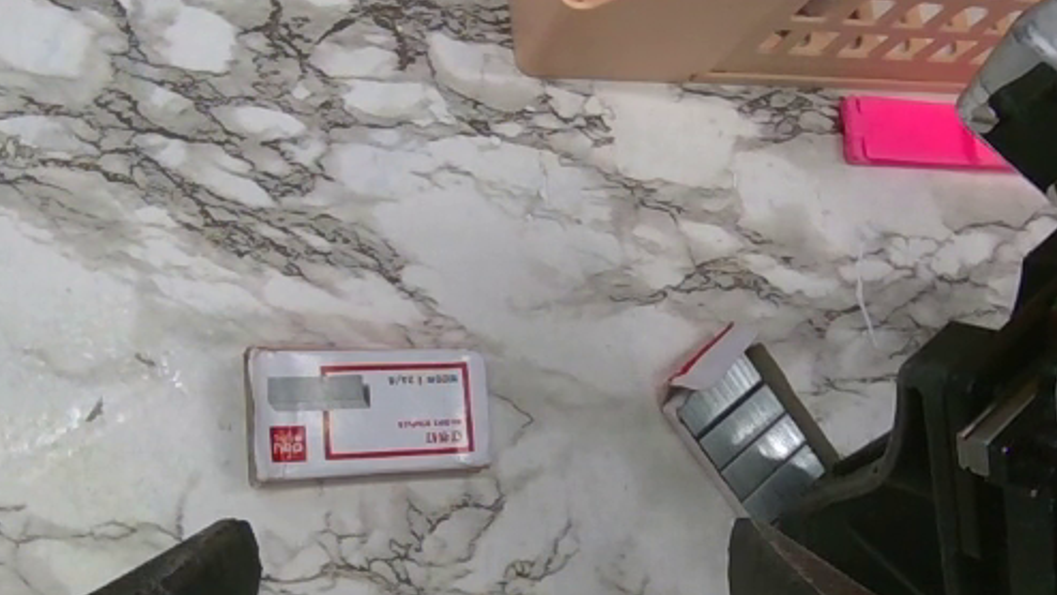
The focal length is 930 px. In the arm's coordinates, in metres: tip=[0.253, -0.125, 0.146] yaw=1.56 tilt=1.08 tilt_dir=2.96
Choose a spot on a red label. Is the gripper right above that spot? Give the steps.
Red label: pixel (283, 435)
Where the gripper would land: (363, 566)
Offset right in the image ~ -0.026 m
Offset up in the image ~ 0.035 m
Image right, in the arm's axes = (cos(yaw), sin(yaw)) = (cos(1.56), sin(1.56)) = (0.011, 1.000)
Image up, in the arm's axes = (-sin(yaw), cos(yaw)) = (-1.000, 0.011)
Move = offset right * image right + offset up * image up = -0.026 * (0.011, 1.000) + 0.035 * (-1.000, 0.011) = (-0.035, -0.026) m
Goal = tip + move = (0.253, -0.125) + (-0.035, -0.026) = (0.218, -0.151) m
Length of the move = sqrt((-0.035)**2 + (-0.026)**2) = 0.044 m
Lined up (within 0.02 m)? 0.044 >= 0.02, so no
